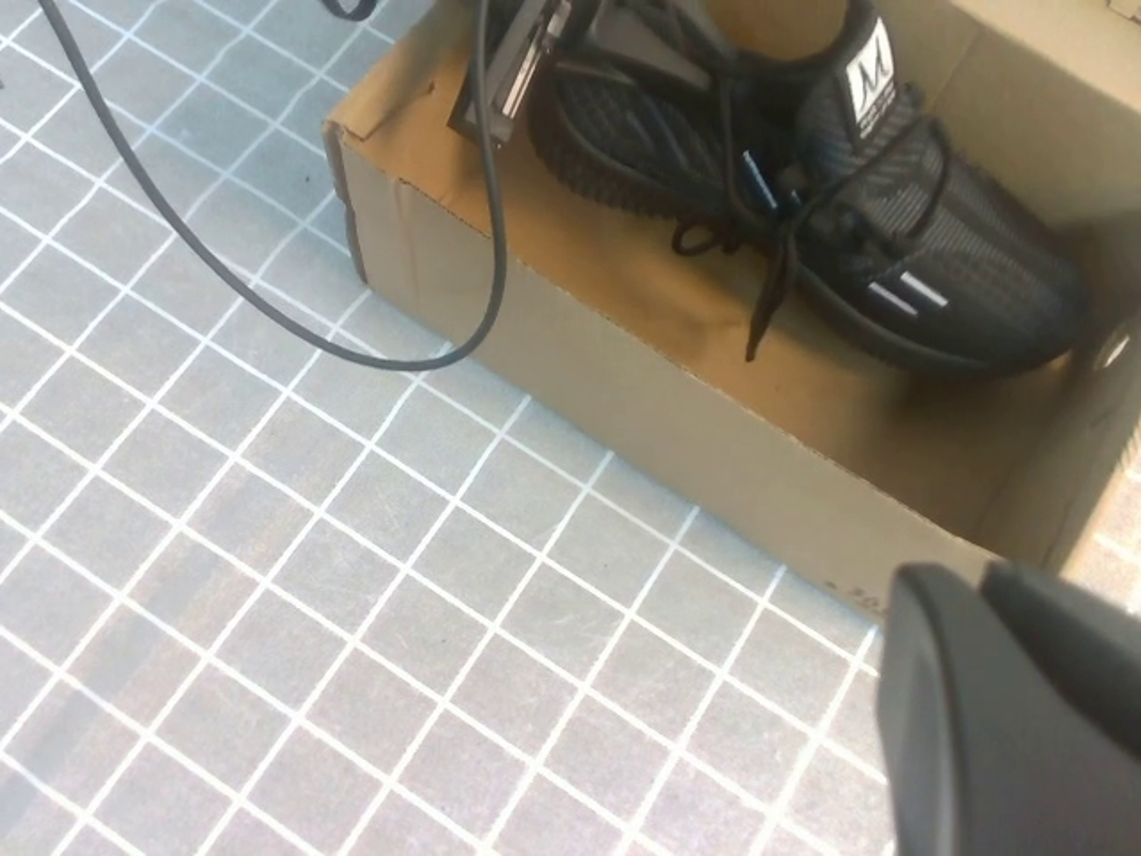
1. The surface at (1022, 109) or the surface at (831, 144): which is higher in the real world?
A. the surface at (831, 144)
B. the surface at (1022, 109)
A
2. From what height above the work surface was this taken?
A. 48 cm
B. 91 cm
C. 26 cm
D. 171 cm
A
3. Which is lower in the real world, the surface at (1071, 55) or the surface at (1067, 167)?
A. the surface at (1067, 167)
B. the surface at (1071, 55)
A
